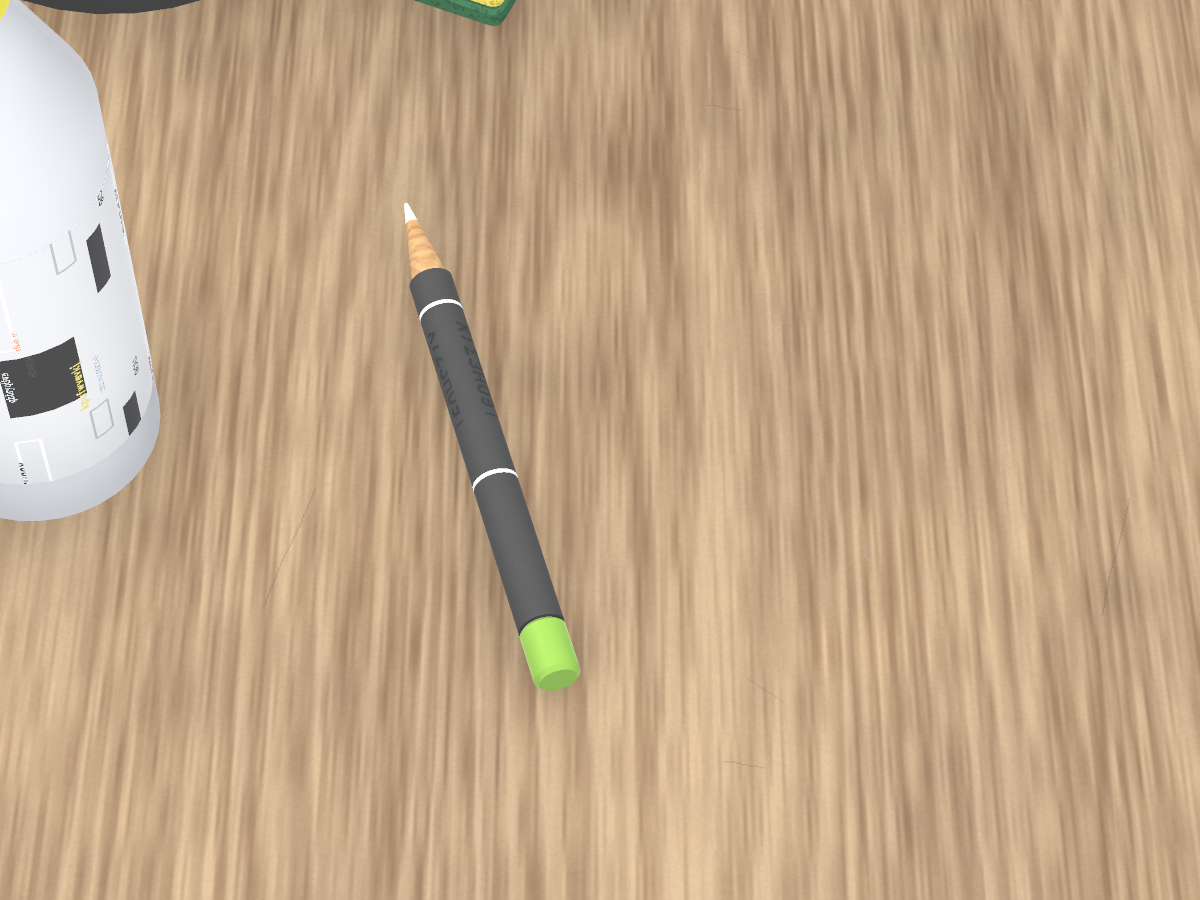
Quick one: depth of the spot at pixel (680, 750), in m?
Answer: 0.581
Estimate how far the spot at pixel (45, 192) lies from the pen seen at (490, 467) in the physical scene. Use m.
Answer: 0.127
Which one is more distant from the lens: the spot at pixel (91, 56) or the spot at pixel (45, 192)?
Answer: spot at pixel (91, 56)
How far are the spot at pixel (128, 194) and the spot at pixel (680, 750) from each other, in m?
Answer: 0.199
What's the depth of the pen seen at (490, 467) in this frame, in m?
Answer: 0.608
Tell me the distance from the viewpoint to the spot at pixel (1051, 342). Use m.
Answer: 0.643
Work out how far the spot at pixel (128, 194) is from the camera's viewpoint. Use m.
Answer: 0.663
